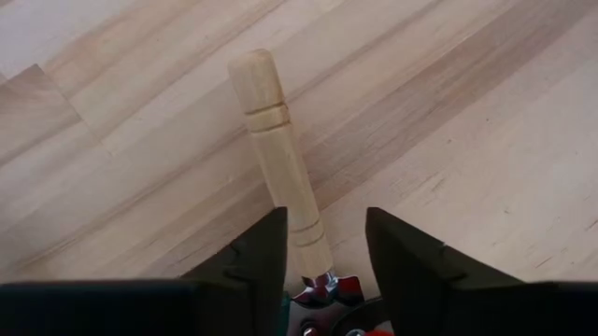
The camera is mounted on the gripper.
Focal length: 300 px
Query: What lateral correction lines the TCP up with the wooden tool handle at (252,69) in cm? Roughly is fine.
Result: left by 3
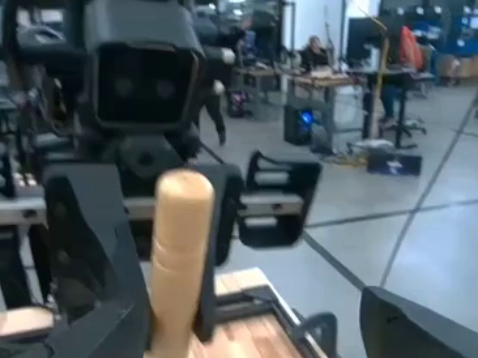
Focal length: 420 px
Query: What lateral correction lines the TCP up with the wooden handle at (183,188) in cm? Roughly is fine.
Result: left by 2
